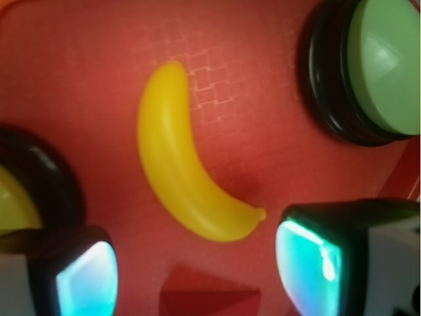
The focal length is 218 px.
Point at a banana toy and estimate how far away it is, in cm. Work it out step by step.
Position in the image: (183, 163)
Endpoints: (145, 88), (232, 242)
Span in pixels = √((232 − 145)² + (242 − 88)²) = 177 px
Real span ≈ 8.1 cm
Depth = focal length × real span ÷ span in pixels = 218 × 8.1 ÷ 177 = 10.0 cm
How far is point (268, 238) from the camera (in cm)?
13.2
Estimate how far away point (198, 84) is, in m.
0.109
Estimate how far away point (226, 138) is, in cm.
11.6
